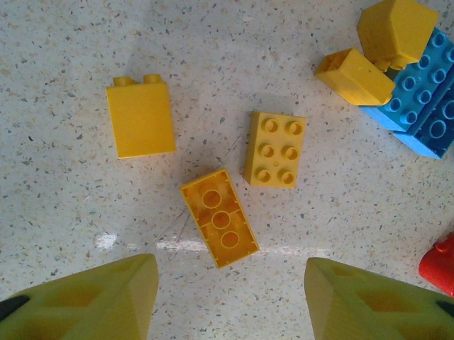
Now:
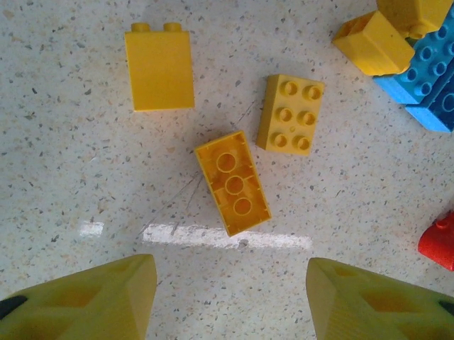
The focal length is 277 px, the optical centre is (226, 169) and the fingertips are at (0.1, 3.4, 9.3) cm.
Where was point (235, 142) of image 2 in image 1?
[219, 179]
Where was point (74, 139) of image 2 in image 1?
[69, 180]
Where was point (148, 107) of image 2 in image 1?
[131, 154]
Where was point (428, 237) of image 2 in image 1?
[429, 260]
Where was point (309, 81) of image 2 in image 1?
[290, 117]
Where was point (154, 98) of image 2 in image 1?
[136, 145]
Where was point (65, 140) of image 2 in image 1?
[60, 182]
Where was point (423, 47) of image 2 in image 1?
[405, 78]
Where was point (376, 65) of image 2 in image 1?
[358, 97]
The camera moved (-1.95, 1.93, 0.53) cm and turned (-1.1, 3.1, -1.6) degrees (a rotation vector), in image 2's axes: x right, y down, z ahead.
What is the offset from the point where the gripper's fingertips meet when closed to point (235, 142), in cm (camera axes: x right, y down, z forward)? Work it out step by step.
Match in image 1: (219, 179)
Lens distortion: small
With the camera's turn undone = (219, 179) rotated by (1.1, -3.1, 1.6) degrees = (204, 173)
Parallax in x = 204 - 235 = -31 px
Pixels from centre = 204 - 226 = -22 px
Depth = (focal length · move right - pixels from centre · move ahead) / parallax = (277 · (-1.95) - (-22) · 0.53) / (-31) = (-540.15 - (-11.66)) / (-31) = -528.49 / (-31) = 17.0 cm
Right of the camera = (x - centre x) · depth / focal length = (235 - 226) · 17.0 / 277 = 0.6 cm
Down from the camera = (y - centre y) · depth / focal length = (142 - 169) · 17.0 / 277 = -1.7 cm
Offset = (right, down, depth) - fingertips = (0.6, -1.7, 17.0) - (0.1, 3.4, 9.3) = (0.5, -5.1, 7.7) cm
Between the fingers? no
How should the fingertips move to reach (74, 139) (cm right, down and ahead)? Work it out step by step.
Match in image 1: (69, 180)
Lens distortion: small
With the camera's turn undone = (69, 180) rotated by (1.1, -3.1, 1.6) degrees = (48, 170)
Parallax in y = 170 - 139 = 31 px
Pixels from centre = 170 - 169 = 1 px
Depth = (focal length · move down - pixels from centre · move ahead) / parallax = (277 · 1.93 - 1 · 0.53) / 31 = (534.61 - 0.53) / 31 = 534.08 / 31 = 17.2 cm
Right of the camera = (x - centre x) · depth / focal length = (74 - 226) · 17.2 / 277 = -9.4 cm
Down from the camera = (y - centre y) · depth / focal length = (139 - 169) · 17.2 / 277 = -1.9 cm
Offset = (right, down, depth) - fingertips = (-9.4, -1.9, 17.2) - (0.1, 3.4, 9.3) = (-9.5, -5.3, 7.9) cm
Between the fingers? no
